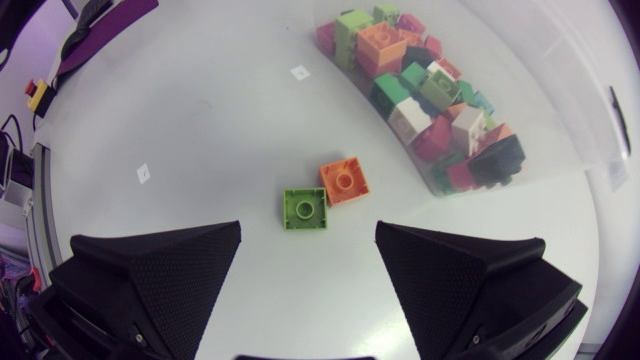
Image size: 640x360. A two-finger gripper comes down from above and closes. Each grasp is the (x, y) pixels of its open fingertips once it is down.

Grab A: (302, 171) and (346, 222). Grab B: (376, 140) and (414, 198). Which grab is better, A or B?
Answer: A

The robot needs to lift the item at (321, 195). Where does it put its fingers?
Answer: [[301, 169], [344, 229]]

